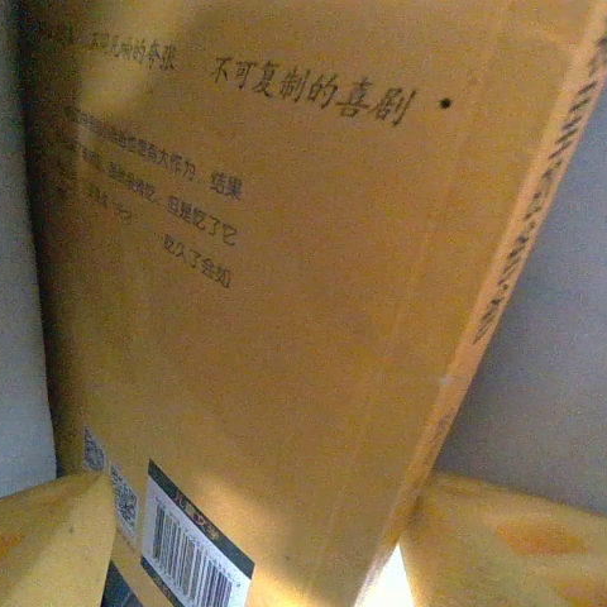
- The yellow book at (269, 253) — depth?
(A) 127 millimeters (B) 70 millimeters
- (B) 70 millimeters
- what correction lines the end effector up with the yellow book at (269, 253)? horizontal and vertical
(A) 2 millimeters to the right, 49 millimeters up (B) 2 millimeters to the right, 49 millimeters down
- (A) 2 millimeters to the right, 49 millimeters up
